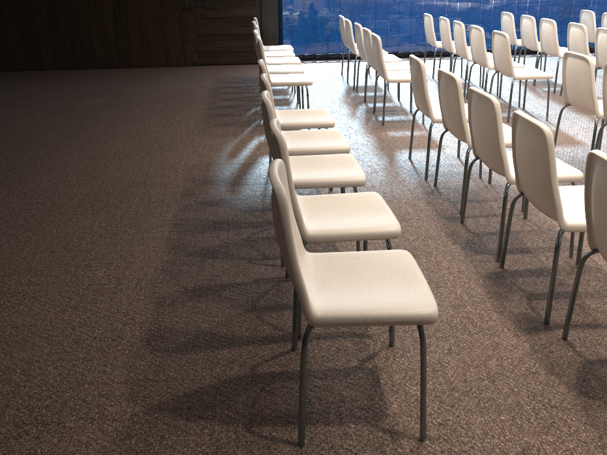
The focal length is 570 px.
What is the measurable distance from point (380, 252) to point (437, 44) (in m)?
6.38

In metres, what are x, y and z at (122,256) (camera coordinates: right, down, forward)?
(-1.02, 0.16, 3.26)

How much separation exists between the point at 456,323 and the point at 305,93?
5.03 meters

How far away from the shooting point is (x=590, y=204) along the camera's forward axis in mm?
2229

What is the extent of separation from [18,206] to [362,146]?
9.21ft

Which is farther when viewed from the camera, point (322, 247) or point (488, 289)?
point (322, 247)

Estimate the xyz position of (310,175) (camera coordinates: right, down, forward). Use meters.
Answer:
(0.04, -0.28, 3.09)

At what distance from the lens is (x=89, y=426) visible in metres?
2.13

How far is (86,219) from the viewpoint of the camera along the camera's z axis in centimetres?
372

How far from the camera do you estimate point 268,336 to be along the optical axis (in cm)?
259

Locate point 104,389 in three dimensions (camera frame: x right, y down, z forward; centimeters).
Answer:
(-76, 61, 230)

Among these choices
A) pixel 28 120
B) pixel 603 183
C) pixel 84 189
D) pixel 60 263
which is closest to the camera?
pixel 603 183

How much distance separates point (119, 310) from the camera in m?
2.78

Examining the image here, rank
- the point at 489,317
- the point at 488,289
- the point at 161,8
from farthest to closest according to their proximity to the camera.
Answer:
the point at 161,8 → the point at 488,289 → the point at 489,317

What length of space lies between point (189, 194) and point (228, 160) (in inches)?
30.9

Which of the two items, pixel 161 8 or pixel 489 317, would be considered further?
pixel 161 8

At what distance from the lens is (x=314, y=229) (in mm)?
2455

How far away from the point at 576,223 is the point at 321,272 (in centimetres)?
117

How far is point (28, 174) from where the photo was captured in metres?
4.49

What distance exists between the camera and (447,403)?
2.22 meters

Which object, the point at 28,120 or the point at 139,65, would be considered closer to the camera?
the point at 28,120

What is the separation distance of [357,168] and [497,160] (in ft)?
2.45

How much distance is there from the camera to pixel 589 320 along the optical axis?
268cm
